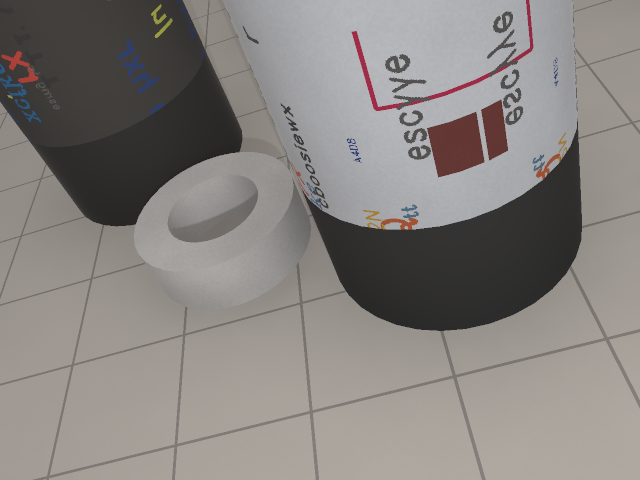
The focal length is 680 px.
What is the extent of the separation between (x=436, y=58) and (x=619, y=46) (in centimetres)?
15.7

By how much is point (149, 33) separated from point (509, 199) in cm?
13.6

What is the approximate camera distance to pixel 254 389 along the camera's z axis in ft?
0.626

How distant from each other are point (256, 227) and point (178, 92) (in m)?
0.065

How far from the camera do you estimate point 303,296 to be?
21.0 centimetres

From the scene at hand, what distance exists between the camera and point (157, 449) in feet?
0.611

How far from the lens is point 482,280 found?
0.561ft

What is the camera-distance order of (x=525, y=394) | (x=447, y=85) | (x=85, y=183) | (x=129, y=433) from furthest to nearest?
(x=85, y=183), (x=129, y=433), (x=525, y=394), (x=447, y=85)

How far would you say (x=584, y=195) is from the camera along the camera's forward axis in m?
0.205

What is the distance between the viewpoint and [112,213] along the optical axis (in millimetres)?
260

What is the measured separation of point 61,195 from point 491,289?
19.9 cm

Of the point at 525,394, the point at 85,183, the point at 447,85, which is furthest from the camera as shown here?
the point at 85,183

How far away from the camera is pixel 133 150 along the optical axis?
0.789 feet

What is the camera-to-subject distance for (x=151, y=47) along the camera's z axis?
0.227 meters

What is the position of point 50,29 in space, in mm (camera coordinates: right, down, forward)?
(-82, -64, 208)

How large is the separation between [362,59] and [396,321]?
0.280ft

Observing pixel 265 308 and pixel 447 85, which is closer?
pixel 447 85

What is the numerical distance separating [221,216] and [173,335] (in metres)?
0.051

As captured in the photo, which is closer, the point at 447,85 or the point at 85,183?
the point at 447,85

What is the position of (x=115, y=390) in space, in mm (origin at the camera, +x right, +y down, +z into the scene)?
(-62, 46, 206)

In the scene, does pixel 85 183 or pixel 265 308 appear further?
pixel 85 183

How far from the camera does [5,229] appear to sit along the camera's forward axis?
11.34 inches

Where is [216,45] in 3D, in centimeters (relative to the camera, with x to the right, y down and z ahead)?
(-5.4, -10.1, 35.3)
